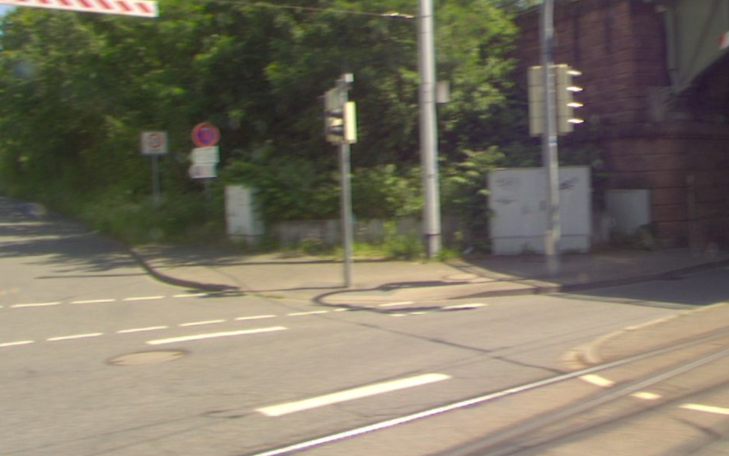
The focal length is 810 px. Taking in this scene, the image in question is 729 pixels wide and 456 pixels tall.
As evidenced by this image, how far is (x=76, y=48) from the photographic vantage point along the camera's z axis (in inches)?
1489

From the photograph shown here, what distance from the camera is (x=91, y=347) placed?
9218mm

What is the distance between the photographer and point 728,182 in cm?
1819

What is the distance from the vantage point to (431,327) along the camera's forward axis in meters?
9.31

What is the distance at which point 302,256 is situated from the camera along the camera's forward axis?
16.9 m

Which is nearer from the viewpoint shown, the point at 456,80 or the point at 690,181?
the point at 690,181

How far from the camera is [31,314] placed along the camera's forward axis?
12026 mm

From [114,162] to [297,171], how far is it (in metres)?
22.1

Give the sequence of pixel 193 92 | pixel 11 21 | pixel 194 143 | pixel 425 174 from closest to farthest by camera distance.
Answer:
1. pixel 425 174
2. pixel 193 92
3. pixel 194 143
4. pixel 11 21

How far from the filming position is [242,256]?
1719 centimetres

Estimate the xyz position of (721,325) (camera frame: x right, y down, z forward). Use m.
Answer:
(3.48, 0.93, 7.50)

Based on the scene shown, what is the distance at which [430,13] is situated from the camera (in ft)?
52.3

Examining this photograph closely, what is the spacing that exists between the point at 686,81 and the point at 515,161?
4421 mm

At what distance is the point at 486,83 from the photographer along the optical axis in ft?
61.1

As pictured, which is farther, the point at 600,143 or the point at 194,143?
the point at 194,143

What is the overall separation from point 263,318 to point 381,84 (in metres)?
9.48

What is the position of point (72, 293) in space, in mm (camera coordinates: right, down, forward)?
(-4458, 970, 14000)

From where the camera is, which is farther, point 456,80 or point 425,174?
point 456,80

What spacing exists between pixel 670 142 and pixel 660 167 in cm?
60

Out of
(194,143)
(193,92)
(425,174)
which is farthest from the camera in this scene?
(194,143)

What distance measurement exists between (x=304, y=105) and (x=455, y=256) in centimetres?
714

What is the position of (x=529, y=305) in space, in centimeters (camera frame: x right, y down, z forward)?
(225, 103, 1090)

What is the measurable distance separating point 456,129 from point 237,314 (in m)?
9.12
